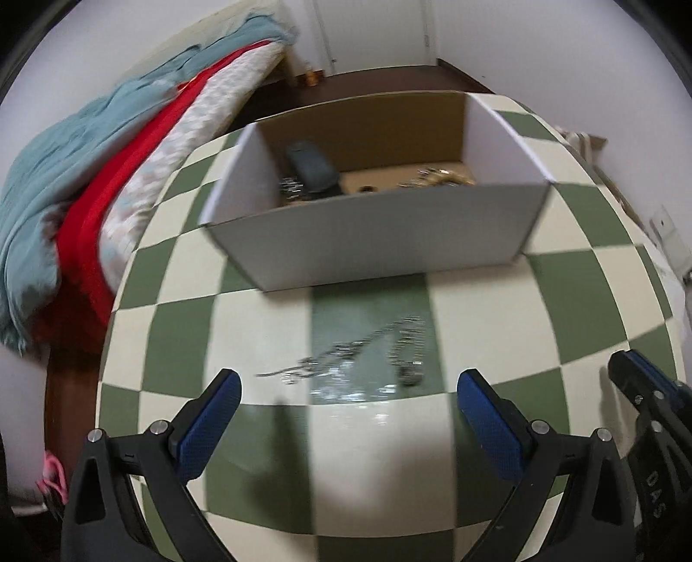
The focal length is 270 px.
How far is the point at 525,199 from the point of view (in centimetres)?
9.9

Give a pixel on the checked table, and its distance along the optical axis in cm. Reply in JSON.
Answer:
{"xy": [268, 328], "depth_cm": 15.7}

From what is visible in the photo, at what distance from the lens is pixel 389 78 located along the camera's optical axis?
135.6 centimetres

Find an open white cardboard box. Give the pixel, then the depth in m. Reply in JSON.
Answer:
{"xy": [372, 233], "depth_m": 0.122}

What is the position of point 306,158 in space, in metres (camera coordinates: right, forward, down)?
(-0.026, 0.150, -0.084)

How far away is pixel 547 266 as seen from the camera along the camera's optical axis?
0.463 ft

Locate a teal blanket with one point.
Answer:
[65,172]

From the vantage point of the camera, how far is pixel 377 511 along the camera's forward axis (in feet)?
0.323

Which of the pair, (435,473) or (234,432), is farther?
(234,432)

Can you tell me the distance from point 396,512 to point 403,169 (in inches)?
9.37

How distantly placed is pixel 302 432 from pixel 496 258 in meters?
0.149

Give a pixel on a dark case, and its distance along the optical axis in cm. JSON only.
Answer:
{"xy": [312, 168], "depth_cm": 14.7}

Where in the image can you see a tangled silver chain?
[347, 350]

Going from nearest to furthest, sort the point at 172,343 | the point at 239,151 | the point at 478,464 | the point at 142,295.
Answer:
the point at 478,464, the point at 239,151, the point at 172,343, the point at 142,295

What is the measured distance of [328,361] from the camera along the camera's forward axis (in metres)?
0.141

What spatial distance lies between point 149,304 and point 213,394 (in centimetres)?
16.5

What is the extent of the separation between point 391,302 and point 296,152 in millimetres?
114

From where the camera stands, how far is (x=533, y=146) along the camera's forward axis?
20.2cm

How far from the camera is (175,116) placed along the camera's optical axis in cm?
41.8

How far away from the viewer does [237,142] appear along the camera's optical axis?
0.978 ft

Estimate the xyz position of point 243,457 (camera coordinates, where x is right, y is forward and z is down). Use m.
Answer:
(-0.059, 0.121, 0.093)

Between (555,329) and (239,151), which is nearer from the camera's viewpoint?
(555,329)
